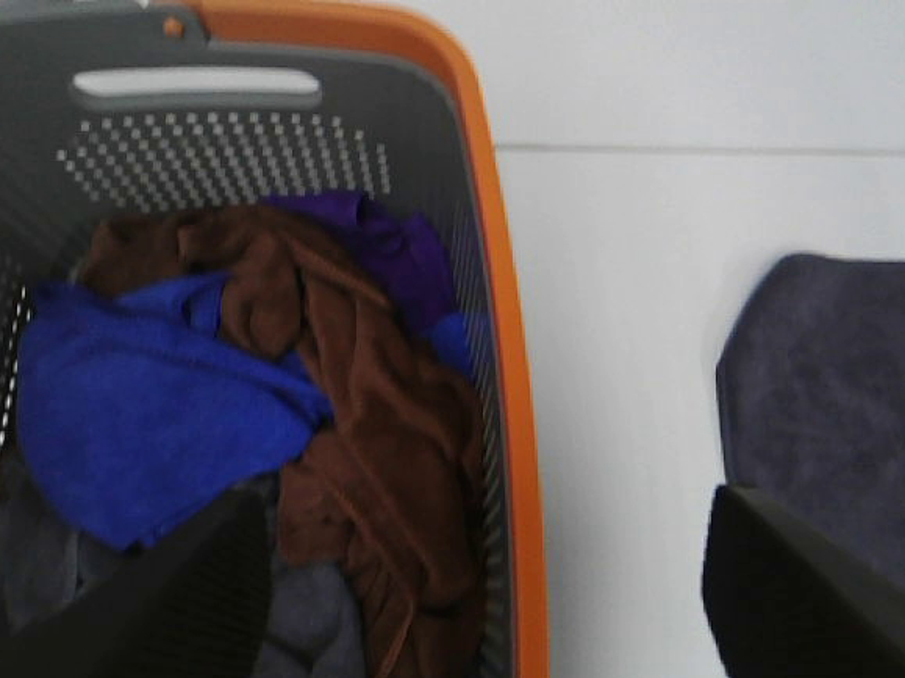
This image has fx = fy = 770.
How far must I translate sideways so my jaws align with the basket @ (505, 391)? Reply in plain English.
The off-center distance of the basket @ (505, 391) from the gripper centerline is 0.4 inches to the right.

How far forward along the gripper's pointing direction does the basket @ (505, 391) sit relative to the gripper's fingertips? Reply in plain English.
Along the tool axis, the basket @ (505, 391) sits beyond the tool tip by 5.9 inches.

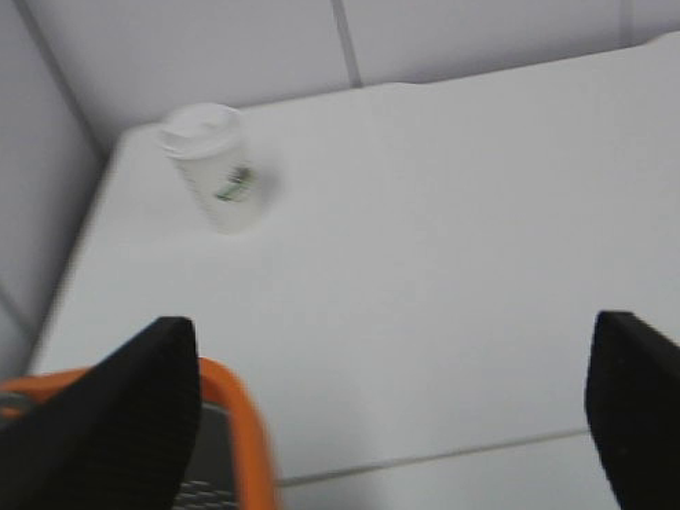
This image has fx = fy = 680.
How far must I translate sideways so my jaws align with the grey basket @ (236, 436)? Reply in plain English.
The off-center distance of the grey basket @ (236, 436) from the gripper centerline is 2.6 inches to the left.

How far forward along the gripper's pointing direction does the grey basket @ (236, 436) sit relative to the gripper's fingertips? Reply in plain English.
Along the tool axis, the grey basket @ (236, 436) sits beyond the tool tip by 5.4 inches.

